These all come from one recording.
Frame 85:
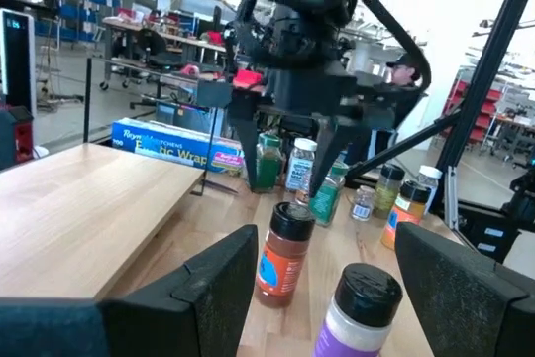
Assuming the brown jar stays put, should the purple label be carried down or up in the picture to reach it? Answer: Up
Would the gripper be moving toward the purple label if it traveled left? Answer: No
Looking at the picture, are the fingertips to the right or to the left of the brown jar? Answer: Right
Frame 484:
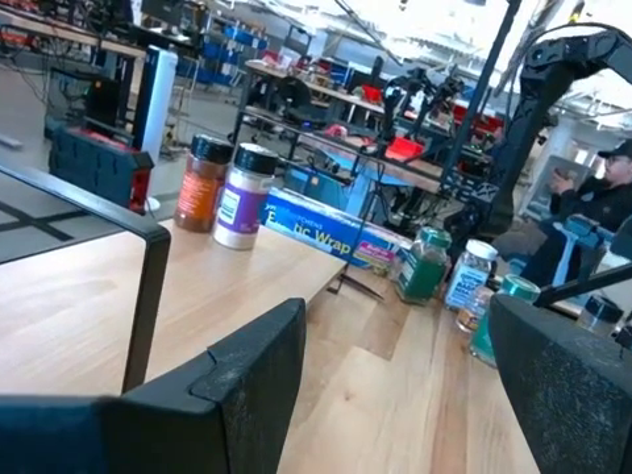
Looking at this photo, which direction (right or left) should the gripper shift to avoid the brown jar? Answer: Right
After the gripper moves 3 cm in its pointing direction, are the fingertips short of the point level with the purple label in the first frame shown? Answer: Yes
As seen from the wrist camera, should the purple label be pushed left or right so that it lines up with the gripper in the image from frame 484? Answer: Right
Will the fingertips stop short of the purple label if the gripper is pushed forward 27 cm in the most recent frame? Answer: Yes
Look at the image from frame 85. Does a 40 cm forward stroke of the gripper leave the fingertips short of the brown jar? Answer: No
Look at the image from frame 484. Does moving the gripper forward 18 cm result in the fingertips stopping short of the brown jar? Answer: Yes
